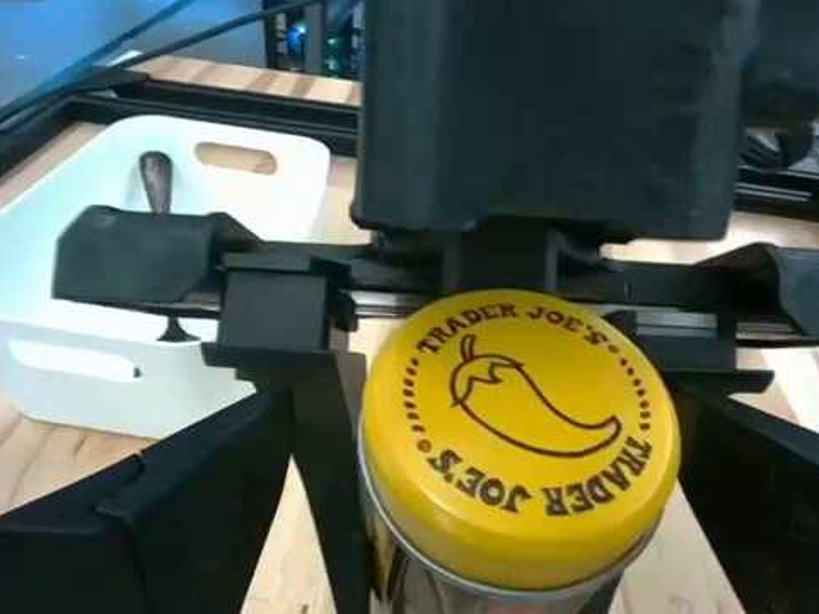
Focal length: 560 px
1. Quick one: fingertip distance to the yellow lid at (522, 434) (inches)?
around 1.2 inches
